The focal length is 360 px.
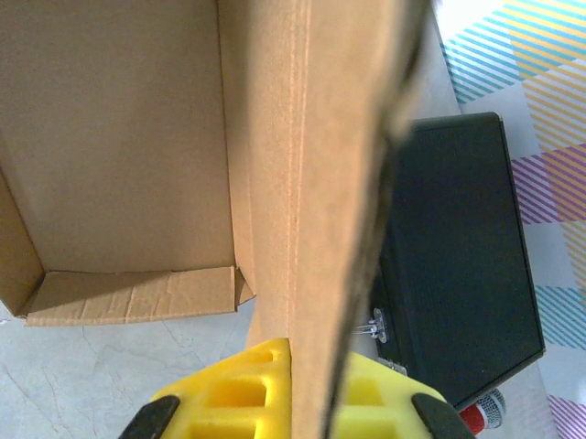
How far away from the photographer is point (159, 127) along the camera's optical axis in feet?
0.688

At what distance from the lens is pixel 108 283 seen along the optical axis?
252 millimetres

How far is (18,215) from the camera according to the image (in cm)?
21.7

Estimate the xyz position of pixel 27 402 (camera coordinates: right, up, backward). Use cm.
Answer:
(-18.5, -12.9, -25.3)

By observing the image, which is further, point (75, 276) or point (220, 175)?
point (75, 276)

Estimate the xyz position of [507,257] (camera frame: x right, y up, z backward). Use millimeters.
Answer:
(245, -41, -400)

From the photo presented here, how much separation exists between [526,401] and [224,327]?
1.510 ft

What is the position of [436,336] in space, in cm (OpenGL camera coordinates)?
(14.1, -11.1, -34.3)

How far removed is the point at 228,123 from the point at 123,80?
2.37 inches

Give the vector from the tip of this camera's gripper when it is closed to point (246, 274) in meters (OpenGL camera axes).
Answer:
(-0.031, -0.003, -0.160)

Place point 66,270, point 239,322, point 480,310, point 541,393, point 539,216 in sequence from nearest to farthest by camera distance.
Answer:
1. point 66,270
2. point 239,322
3. point 480,310
4. point 539,216
5. point 541,393

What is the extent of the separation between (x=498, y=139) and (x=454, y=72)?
0.416 feet

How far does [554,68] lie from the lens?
385 mm

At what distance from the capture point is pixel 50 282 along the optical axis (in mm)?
244

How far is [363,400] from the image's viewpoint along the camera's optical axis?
0.232ft

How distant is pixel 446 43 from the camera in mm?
472

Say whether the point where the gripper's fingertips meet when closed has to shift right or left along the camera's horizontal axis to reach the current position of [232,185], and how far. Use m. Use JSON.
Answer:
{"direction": "left", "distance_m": 0.038}

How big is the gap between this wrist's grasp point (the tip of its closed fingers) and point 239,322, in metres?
0.244

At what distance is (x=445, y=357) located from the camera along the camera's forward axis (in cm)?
34.7

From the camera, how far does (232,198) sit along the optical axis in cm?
23.6

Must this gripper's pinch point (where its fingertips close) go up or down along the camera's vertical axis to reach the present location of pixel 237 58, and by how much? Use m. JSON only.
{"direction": "up", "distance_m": 0.114}

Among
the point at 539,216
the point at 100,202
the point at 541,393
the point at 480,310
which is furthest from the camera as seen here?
the point at 541,393

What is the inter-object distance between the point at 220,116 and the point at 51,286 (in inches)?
6.43

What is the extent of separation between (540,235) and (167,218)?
18.03 inches

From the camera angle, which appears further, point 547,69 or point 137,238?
point 547,69

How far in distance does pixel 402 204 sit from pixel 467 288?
11.9 centimetres

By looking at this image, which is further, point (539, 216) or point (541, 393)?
point (541, 393)
